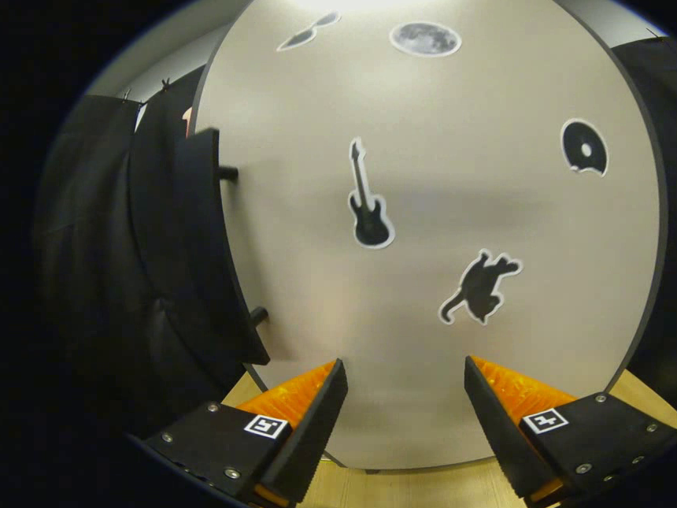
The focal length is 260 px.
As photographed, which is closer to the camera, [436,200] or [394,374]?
[436,200]

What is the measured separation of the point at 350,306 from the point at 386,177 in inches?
3.78

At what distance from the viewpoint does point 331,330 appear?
0.575 feet

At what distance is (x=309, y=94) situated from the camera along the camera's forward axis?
12.6 centimetres

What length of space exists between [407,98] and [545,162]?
97 mm

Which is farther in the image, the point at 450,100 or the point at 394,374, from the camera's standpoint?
the point at 394,374

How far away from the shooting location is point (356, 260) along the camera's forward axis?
0.503 feet

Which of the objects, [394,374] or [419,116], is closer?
[419,116]

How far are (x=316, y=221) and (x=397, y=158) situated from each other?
0.06 metres

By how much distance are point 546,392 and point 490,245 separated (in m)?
0.10

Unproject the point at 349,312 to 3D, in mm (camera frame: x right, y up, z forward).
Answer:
(7, -45, 166)

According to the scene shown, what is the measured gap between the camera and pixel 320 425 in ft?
0.30

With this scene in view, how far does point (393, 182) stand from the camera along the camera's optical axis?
0.13 metres

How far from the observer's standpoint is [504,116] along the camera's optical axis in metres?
0.10

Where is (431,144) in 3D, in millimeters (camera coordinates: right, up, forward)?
(49, 70, 120)

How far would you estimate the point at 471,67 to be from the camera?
9.6 centimetres

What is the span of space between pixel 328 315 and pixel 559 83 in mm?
253

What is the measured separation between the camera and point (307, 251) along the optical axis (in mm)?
159

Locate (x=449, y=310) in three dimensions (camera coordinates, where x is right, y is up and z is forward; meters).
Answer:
(0.071, -0.044, 0.150)

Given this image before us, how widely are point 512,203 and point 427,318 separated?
0.332 feet

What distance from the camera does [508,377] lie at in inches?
3.65
